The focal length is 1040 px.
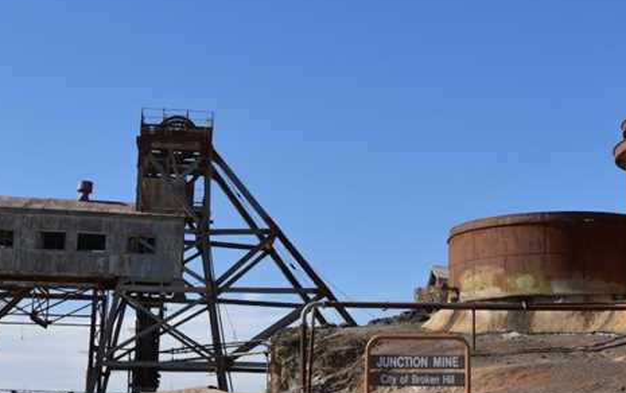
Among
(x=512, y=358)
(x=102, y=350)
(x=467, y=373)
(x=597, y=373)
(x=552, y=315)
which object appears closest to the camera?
(x=467, y=373)

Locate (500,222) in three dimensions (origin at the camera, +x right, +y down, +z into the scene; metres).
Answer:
(6.37, 0.90, 35.00)

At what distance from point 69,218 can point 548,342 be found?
20.9m

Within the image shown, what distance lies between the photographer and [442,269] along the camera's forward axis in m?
47.9

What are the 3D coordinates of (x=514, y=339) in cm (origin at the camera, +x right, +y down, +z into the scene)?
(589, 419, 3002)

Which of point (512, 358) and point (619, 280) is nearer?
point (512, 358)

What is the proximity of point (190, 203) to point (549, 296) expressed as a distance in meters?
16.4

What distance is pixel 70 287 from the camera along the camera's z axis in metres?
42.8

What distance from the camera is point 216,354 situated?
134 feet

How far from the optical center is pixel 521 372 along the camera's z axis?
23317 millimetres

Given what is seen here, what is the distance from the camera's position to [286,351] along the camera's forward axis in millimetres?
37096

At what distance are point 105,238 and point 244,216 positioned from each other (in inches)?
229

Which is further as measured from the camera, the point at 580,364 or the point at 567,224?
the point at 567,224

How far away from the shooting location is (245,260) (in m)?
43.3

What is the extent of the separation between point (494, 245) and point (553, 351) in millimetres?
8112

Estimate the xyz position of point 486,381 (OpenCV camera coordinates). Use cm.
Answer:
(390, 416, 2319)

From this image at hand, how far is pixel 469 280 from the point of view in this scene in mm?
35906

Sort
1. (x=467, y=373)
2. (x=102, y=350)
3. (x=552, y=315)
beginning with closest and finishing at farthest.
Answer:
(x=467, y=373) → (x=552, y=315) → (x=102, y=350)

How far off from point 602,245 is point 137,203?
19138 mm

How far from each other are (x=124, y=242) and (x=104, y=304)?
2.85 metres

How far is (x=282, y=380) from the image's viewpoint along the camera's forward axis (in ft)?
120

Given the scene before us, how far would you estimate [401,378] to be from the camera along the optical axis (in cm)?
1428

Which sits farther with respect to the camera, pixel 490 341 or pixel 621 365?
pixel 490 341
